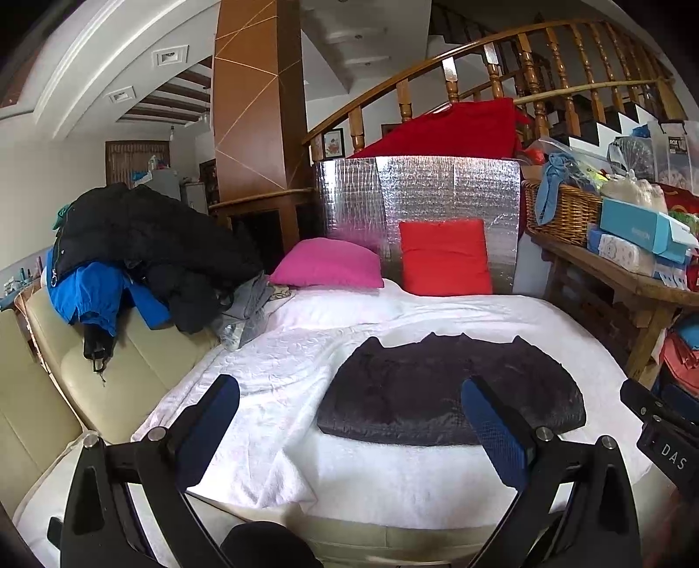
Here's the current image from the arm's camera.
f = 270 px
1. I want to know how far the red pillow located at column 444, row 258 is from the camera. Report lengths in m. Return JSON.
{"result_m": 1.091}
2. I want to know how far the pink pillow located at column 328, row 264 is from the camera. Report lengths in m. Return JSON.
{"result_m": 0.890}
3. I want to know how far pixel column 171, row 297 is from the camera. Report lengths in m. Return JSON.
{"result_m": 0.616}
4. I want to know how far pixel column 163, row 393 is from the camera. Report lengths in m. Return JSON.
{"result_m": 0.551}
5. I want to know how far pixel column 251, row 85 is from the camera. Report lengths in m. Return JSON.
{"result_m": 0.874}
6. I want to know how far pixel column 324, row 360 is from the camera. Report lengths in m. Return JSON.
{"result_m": 0.658}
